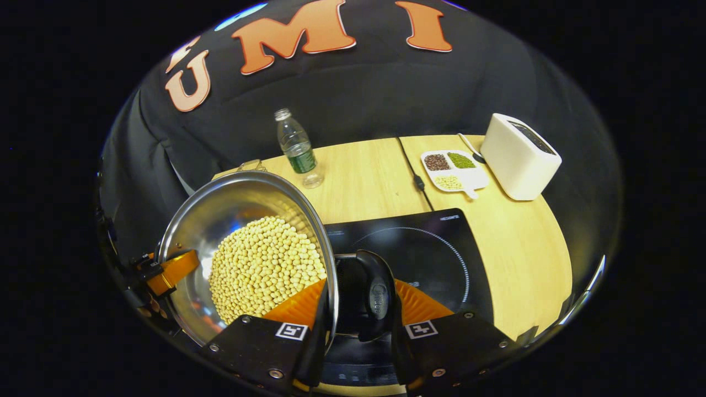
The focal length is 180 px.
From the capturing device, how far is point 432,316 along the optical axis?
0.07 m

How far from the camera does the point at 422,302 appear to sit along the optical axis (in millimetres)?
88

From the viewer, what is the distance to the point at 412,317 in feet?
0.24
